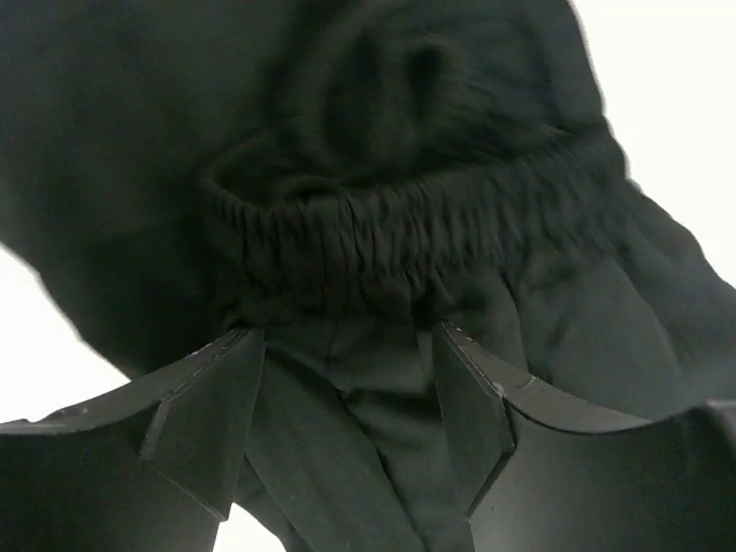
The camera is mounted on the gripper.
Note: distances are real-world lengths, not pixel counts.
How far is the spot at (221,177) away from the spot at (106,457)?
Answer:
10.4 cm
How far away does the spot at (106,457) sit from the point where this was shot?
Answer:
5.9 cm
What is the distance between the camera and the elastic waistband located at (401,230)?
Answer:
14.3 cm
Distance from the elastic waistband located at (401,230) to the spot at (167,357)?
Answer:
9.0 cm
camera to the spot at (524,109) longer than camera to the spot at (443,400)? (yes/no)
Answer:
yes
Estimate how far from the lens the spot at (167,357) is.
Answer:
15.2 cm
